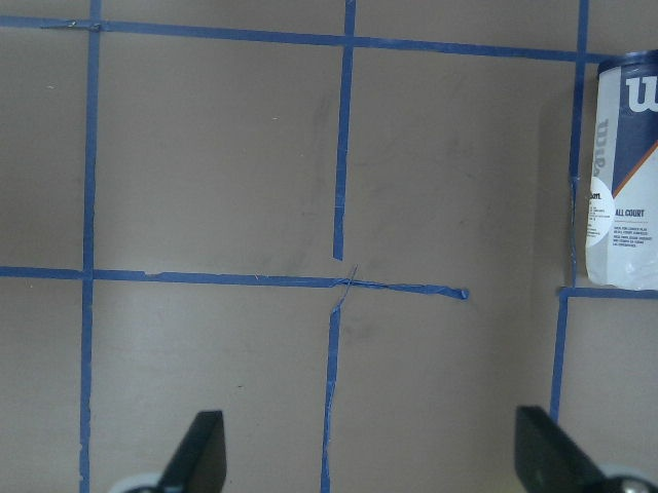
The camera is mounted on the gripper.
In a straight line, how far is the can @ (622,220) from the fingertips? Answer in mm. Leave out the unit. 384
